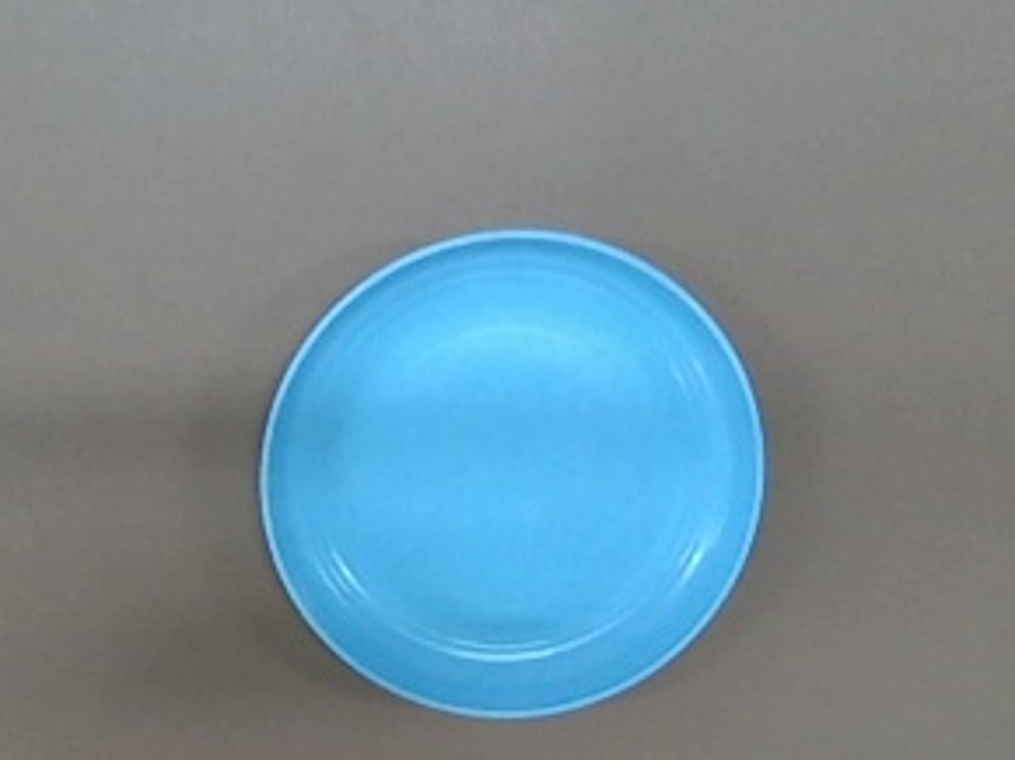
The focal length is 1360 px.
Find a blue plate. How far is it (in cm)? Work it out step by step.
Location: (516, 429)
Endpoints: (264, 474), (761, 474)
Size in pixels = 761 - 264 = 497 px
Actual size ~ 19.7 cm
Depth = focal length * actual size / size in pixels = 1360 * 19.7 / 497 = 53.9 cm
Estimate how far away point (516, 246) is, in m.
0.518
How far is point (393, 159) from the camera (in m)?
0.522
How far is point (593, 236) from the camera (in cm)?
53.2
